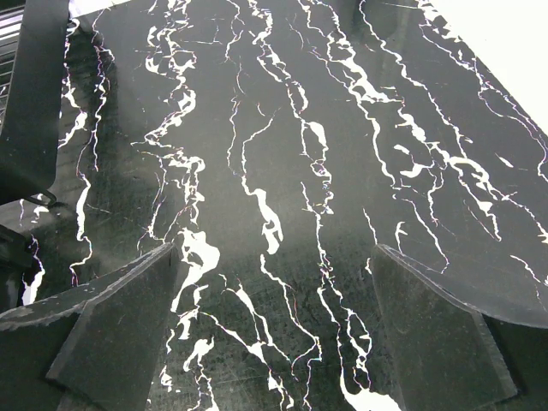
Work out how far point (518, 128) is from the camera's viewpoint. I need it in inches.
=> 9.5 inches
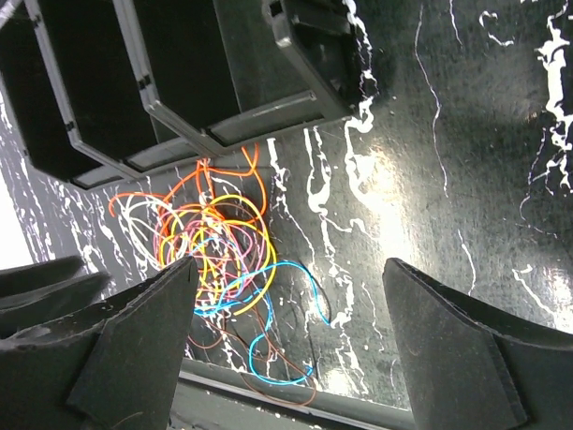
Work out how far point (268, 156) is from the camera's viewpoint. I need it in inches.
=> 12.0 inches
